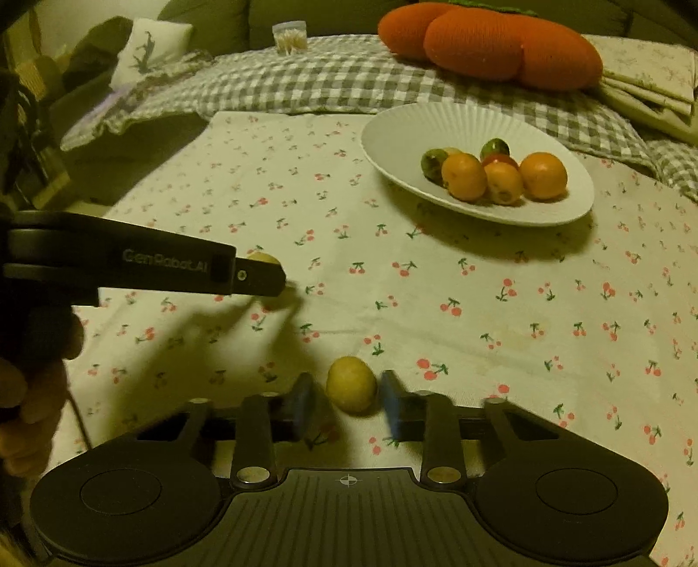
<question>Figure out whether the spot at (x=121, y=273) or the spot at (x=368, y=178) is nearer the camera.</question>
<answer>the spot at (x=121, y=273)</answer>
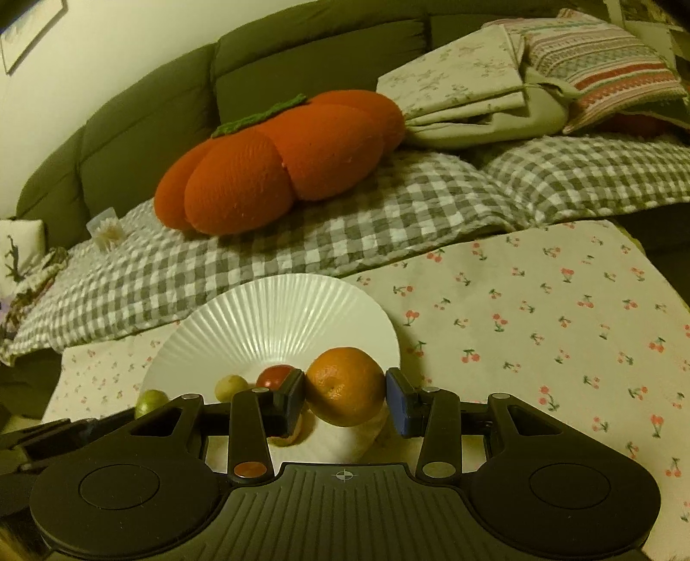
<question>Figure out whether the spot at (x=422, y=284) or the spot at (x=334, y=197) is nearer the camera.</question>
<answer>the spot at (x=422, y=284)</answer>
